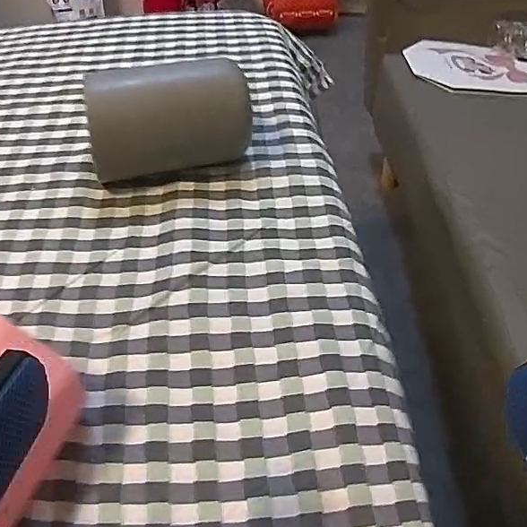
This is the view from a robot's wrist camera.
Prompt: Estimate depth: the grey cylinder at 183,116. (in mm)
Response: 327 mm

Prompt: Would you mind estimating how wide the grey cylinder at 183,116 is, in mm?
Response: 67 mm

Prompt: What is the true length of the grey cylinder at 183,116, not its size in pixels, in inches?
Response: 3.9 in

